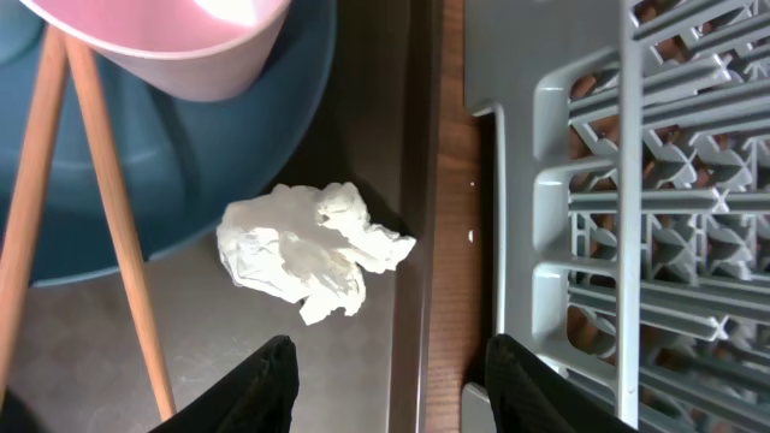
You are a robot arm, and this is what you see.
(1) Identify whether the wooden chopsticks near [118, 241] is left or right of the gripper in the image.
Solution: left
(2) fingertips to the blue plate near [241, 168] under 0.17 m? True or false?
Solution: true
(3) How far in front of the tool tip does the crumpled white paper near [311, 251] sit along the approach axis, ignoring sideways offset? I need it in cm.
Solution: 6.3 cm
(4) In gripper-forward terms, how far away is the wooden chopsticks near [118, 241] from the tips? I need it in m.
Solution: 0.036 m
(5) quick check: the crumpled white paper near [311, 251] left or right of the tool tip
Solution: left
